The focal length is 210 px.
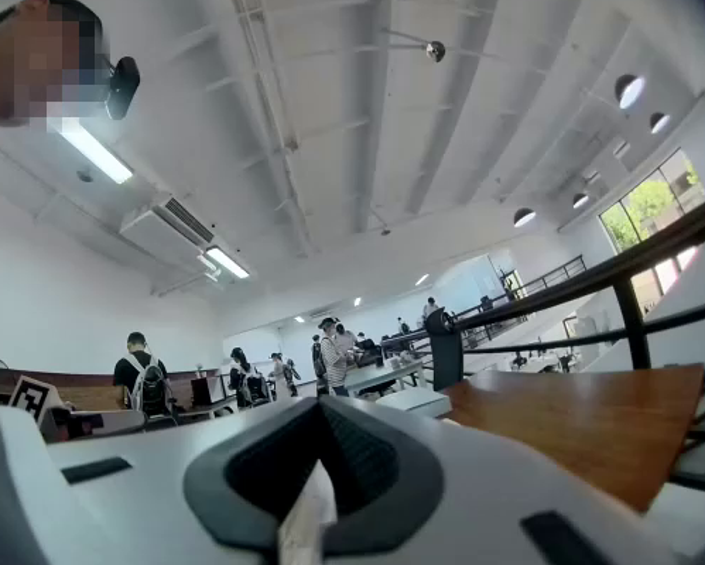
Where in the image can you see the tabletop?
[602, 430]

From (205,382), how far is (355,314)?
3882mm

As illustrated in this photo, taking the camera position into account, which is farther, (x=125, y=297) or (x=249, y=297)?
(x=249, y=297)

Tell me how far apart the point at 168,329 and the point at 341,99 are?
4.267 meters

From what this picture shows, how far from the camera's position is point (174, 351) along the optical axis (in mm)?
2709

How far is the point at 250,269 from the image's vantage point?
404.6 cm

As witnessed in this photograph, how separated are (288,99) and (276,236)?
7.757ft

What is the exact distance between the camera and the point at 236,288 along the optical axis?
4.478 meters

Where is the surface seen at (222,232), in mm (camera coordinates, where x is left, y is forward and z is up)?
(2073, 3002, 846)

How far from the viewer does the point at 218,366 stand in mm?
3687

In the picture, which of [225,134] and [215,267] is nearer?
[225,134]

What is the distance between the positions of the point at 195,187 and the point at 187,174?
0.717ft

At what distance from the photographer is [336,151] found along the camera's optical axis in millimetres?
2744

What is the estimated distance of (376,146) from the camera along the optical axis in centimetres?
271.6

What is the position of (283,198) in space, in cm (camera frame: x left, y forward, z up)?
(98.9, 291.5, 125.6)

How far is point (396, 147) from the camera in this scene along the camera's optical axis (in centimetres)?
307.8

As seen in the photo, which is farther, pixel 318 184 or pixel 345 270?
pixel 345 270

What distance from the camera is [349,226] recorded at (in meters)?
4.621

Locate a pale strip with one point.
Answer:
(303, 534)
